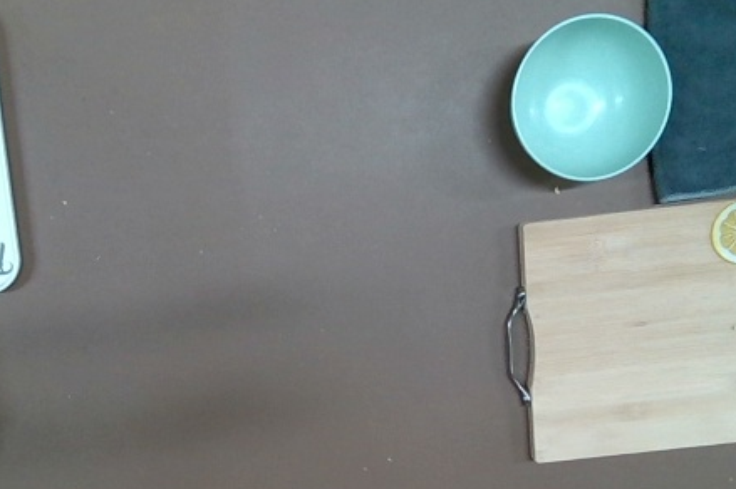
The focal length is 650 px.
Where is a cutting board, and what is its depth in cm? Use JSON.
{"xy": [654, 337], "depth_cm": 61.1}
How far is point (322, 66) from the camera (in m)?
0.578
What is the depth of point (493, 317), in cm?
61.8
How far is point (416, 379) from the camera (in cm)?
63.0
